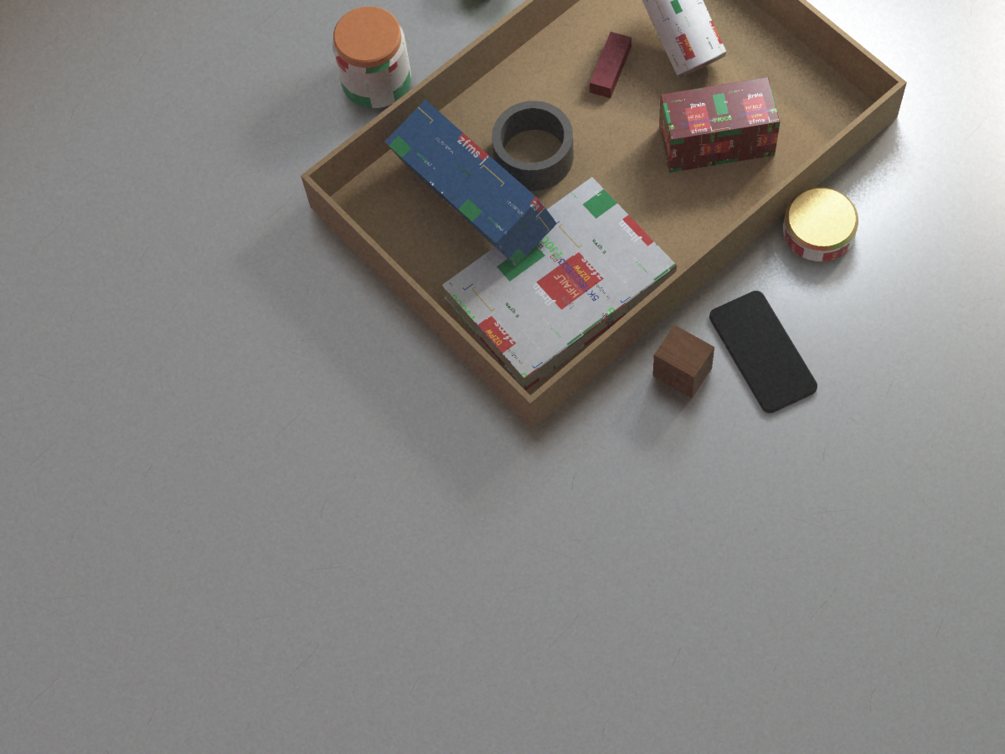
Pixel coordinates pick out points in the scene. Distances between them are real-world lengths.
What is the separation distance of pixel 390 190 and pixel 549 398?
1.167 ft

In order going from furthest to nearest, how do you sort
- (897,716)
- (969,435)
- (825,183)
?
(825,183) > (969,435) > (897,716)

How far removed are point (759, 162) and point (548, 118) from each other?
25.8 cm

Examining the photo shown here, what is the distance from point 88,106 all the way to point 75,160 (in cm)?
7.8

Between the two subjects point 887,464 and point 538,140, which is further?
point 538,140

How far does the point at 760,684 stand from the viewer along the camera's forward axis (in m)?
1.889

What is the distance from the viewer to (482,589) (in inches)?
76.71

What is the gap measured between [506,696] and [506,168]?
63.0 centimetres

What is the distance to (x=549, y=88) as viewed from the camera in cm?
220.6

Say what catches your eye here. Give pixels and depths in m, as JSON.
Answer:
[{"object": "phone", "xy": [763, 352], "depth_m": 2.038}, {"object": "jar", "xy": [371, 57], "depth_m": 2.121}]

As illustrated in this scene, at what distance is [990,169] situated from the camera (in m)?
2.128

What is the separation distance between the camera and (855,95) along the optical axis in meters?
2.177

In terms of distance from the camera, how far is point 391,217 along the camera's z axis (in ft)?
7.032

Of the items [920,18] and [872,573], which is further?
[920,18]

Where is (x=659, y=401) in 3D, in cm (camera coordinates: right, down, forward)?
(17.9, 2.8, 202.8)

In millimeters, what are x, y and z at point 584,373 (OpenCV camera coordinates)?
(92, -4, 2011)

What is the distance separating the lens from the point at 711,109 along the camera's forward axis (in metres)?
2.093

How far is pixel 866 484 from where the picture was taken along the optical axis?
1.974m
